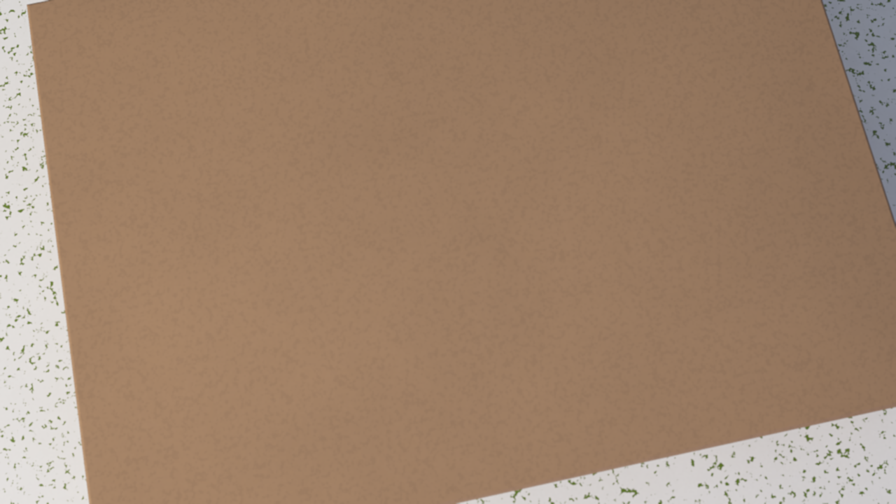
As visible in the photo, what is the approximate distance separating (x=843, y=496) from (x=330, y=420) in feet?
0.39

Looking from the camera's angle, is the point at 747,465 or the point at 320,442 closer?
the point at 320,442

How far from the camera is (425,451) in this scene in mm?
199

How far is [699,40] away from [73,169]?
14.0 centimetres

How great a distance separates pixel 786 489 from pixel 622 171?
8.2 cm

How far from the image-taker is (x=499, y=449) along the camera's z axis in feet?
0.65

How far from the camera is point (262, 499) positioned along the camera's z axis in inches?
7.75

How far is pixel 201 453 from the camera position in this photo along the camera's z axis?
0.20 m

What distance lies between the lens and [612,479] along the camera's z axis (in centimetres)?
22.5

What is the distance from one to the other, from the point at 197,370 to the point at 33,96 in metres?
0.09

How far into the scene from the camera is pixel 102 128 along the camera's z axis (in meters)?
0.21

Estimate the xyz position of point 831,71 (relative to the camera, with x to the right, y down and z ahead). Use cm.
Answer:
(8.4, -4.0, 21.7)

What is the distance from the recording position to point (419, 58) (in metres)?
0.22

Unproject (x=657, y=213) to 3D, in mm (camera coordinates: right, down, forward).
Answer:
(45, -8, 210)

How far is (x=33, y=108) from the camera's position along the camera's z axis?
0.811 ft

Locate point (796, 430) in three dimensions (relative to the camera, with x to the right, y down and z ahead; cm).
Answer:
(8.0, 4.1, 22.7)

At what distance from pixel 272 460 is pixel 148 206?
6.1cm

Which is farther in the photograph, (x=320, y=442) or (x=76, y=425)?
(x=76, y=425)

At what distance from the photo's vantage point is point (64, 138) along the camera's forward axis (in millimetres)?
215

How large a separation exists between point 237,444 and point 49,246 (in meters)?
0.08
